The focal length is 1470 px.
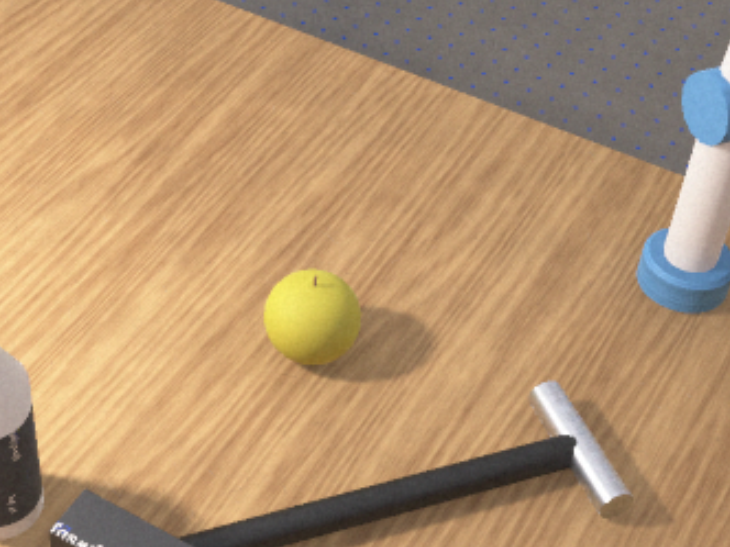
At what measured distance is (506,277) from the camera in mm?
1248

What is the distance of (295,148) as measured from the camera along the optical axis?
1347 mm

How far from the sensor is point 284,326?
1119 mm

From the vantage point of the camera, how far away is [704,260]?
121.1 centimetres

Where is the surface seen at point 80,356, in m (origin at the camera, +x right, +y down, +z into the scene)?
(-0.225, 0.067, 1.147)

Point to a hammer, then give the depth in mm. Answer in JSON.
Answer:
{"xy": [436, 486], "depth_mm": 1059}

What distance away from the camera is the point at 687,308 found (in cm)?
122.7

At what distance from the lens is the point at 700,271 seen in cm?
121.9

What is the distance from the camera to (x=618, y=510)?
1079mm

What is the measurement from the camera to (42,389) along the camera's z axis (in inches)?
44.08
